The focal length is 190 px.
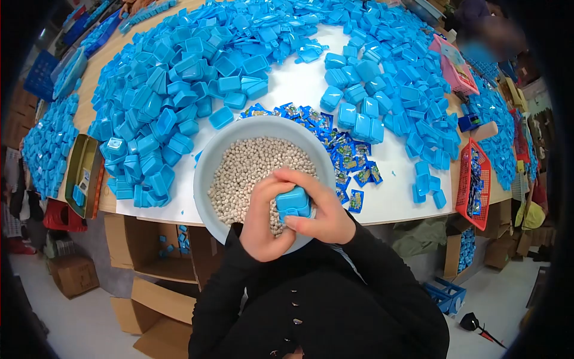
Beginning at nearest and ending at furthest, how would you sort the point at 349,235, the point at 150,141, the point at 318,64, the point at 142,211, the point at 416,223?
the point at 349,235 < the point at 150,141 < the point at 142,211 < the point at 318,64 < the point at 416,223

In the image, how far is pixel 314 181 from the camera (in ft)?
0.77

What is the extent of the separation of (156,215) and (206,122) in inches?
10.91

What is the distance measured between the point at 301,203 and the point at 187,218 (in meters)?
0.31

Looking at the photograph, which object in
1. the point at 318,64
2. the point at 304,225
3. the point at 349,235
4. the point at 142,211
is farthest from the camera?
the point at 318,64

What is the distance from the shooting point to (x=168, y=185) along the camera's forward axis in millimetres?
398

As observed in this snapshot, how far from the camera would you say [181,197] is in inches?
16.13

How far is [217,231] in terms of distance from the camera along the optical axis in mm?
317

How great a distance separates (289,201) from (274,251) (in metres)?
0.08

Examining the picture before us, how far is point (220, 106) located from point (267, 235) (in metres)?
0.36

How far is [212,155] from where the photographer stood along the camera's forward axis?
0.33m

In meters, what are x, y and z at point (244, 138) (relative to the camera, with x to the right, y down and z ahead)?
(-0.078, -0.091, 0.379)

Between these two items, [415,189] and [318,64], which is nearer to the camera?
[415,189]

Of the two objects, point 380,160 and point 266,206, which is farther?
point 380,160

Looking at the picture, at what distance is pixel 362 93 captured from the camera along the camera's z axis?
1.345ft

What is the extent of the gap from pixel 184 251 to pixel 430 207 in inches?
50.65

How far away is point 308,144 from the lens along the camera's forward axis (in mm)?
353

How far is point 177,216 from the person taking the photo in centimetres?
40.1

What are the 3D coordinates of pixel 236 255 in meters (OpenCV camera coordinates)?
(-0.074, 0.123, 0.283)

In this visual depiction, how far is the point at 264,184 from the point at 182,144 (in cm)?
27.4

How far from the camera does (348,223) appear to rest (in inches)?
9.58

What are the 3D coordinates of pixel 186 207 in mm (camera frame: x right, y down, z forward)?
(-232, 64, 406)
